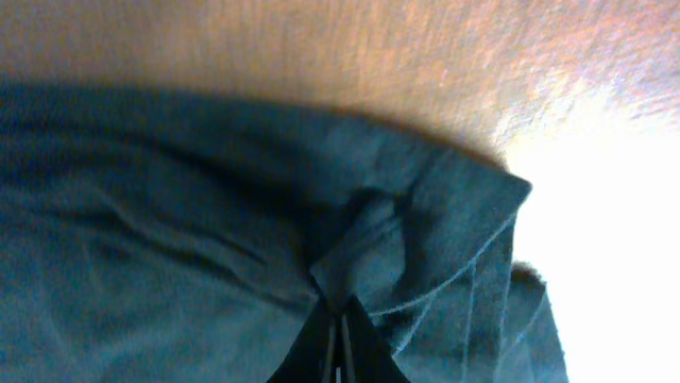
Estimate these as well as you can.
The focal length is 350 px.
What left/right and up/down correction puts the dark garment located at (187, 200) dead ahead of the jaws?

left 5.3 cm and up 1.8 cm

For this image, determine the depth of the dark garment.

~12.1 cm

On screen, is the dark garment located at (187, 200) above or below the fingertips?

above

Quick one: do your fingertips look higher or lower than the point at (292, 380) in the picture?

higher

